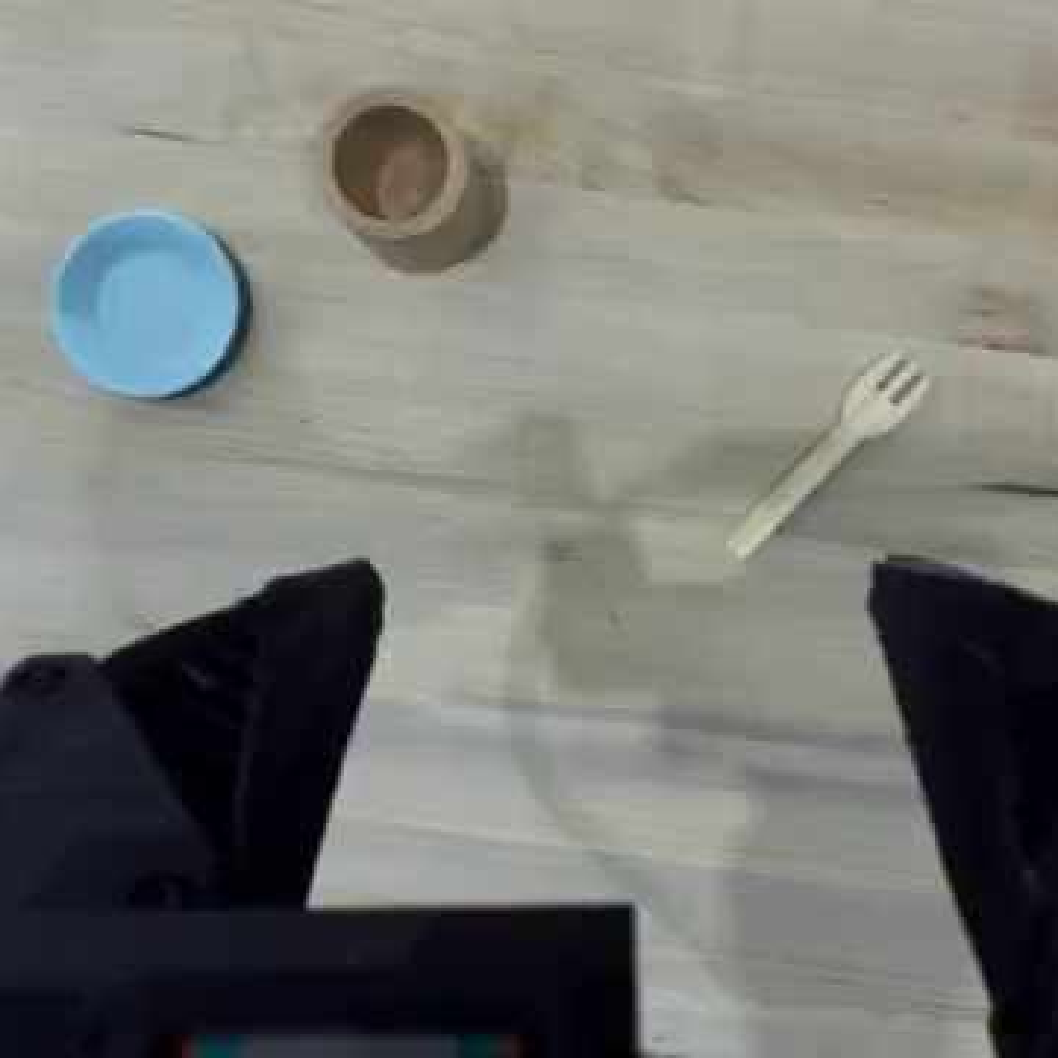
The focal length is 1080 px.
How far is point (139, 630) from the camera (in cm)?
46.3
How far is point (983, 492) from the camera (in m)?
0.462
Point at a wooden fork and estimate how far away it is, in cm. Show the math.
Position in the image: (889, 386)
Edge pixels: (730, 548), (913, 365)
Size in the image = sqrt((913 - 730)^2 + (548 - 365)^2) = 259 px
Real size ≈ 11.0 cm
Depth = focal length * real size / size in the image = 1080 * 11.0 / 259 = 45.9 cm
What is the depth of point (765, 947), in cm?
46.5
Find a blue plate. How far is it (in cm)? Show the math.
Position in the image: (151, 298)
Edge pixels: (54, 305), (242, 305)
Size in the image = 242 - 54 = 188 px
Real size ≈ 8.0 cm
Depth = focal length * real size / size in the image = 1080 * 8.0 / 188 = 46.0 cm
